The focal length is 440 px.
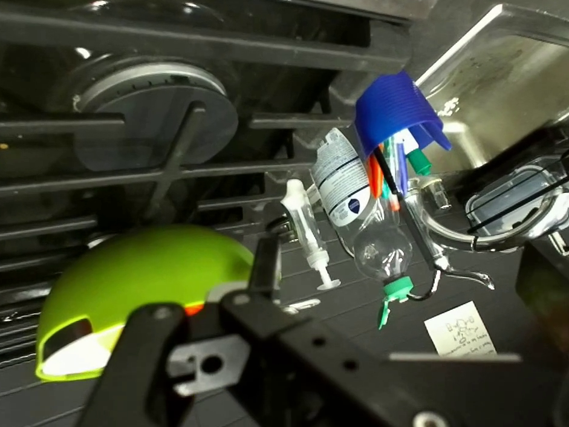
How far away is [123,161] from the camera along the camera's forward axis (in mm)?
304

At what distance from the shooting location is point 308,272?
2.778ft

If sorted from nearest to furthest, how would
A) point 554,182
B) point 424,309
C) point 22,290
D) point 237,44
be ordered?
point 237,44 < point 22,290 < point 554,182 < point 424,309

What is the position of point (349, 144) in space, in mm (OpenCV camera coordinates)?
(69, -73, 465)

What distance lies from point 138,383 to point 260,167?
0.856 ft

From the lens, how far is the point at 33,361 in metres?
0.603

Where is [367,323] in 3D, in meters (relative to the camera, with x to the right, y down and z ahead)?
(0.162, 0.214, 0.854)

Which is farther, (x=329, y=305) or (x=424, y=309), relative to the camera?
(x=424, y=309)

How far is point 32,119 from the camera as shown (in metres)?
0.213

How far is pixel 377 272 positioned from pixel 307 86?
8.47 inches

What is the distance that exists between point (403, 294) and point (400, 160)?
0.136m

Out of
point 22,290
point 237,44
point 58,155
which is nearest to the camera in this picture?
point 237,44

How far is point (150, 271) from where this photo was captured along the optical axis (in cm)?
30.6

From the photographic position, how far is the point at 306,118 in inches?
11.63

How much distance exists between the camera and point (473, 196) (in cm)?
98.0

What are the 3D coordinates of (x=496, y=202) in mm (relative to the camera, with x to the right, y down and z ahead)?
(463, -23, 933)

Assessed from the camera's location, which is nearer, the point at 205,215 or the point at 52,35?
the point at 52,35

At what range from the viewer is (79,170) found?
11.53 inches

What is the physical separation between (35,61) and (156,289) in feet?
0.487

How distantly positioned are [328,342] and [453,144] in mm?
986

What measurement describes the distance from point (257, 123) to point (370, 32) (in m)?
0.087

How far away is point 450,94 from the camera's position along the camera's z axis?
883 mm

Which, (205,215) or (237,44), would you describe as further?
(205,215)
